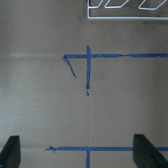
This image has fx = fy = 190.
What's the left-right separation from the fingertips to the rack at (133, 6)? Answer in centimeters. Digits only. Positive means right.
+16.8
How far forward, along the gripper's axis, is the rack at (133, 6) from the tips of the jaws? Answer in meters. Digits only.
0.334
